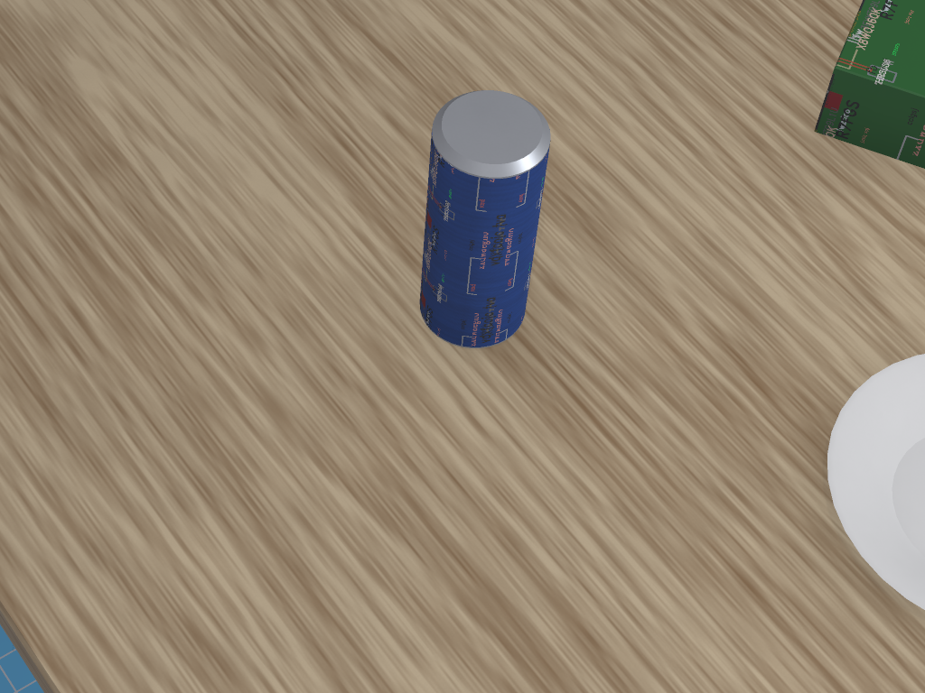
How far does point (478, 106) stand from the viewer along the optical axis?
0.797m

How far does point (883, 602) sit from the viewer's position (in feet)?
2.666

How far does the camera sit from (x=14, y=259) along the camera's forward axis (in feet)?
2.950

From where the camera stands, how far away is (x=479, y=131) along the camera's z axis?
2.586 ft

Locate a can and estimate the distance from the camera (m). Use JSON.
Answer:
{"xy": [481, 216], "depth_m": 0.799}

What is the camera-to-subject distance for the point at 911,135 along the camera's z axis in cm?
96.1

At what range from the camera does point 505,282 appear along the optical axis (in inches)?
33.14

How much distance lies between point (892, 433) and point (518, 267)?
198 millimetres

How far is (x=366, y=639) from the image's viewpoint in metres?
0.785

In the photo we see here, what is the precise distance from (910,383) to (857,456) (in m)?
0.052

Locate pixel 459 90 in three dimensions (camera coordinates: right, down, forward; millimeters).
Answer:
(-2, -142, 989)

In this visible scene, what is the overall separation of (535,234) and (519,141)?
0.062 metres

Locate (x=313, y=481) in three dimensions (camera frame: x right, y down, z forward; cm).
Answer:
(-7.0, 6.3, 83.2)

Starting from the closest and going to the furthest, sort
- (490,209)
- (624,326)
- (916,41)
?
(490,209) < (624,326) < (916,41)

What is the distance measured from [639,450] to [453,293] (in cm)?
11.7

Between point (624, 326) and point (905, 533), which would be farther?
point (624, 326)

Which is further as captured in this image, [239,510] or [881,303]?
[881,303]

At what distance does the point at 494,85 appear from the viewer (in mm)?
993
